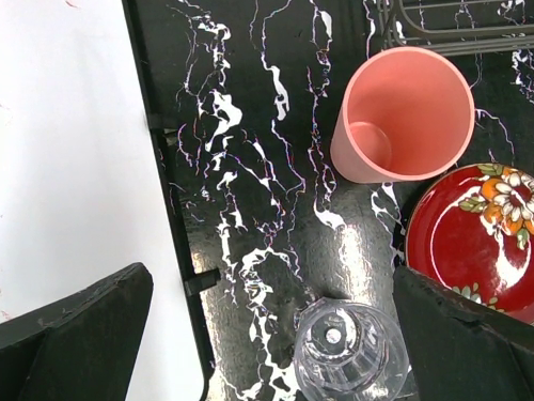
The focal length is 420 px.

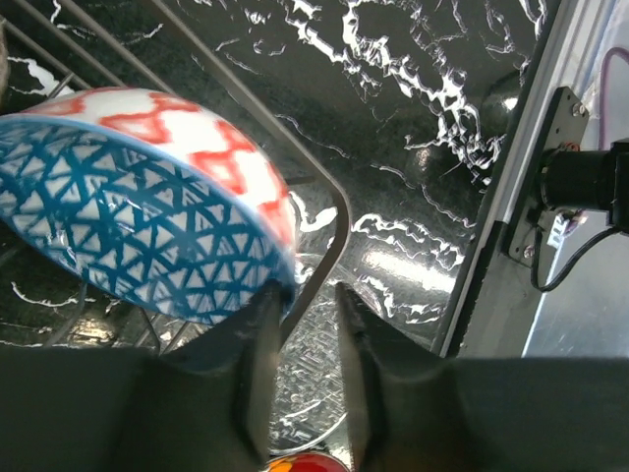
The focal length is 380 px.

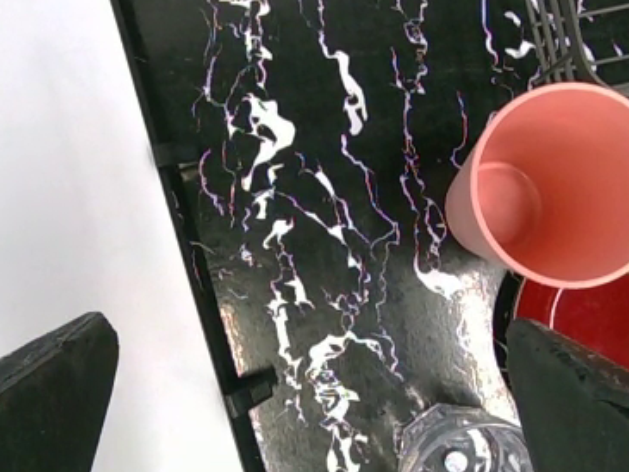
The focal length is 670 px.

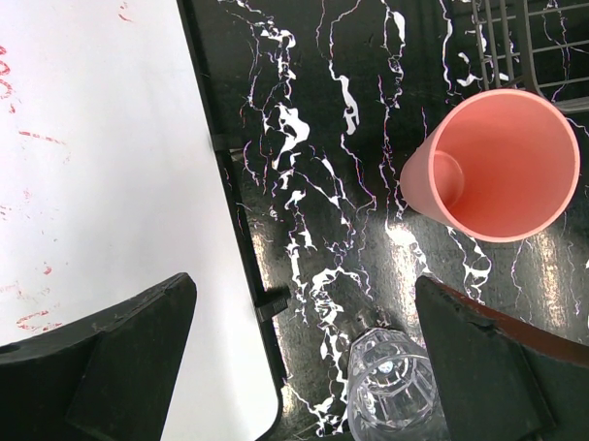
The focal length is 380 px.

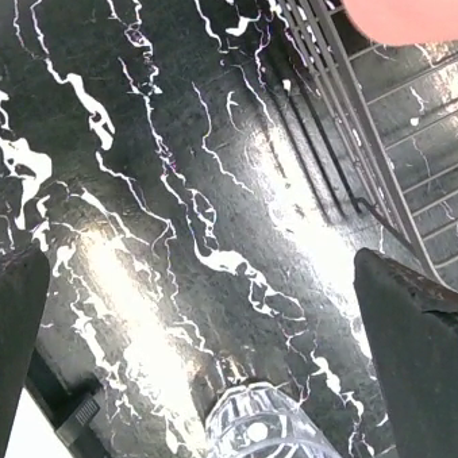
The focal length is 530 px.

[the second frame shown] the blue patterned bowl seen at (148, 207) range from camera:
16.4 cm
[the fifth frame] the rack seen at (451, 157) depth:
35.7 cm
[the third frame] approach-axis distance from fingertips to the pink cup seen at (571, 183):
17.4 cm
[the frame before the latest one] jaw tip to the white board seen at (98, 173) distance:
17.6 cm
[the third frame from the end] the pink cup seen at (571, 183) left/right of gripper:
right
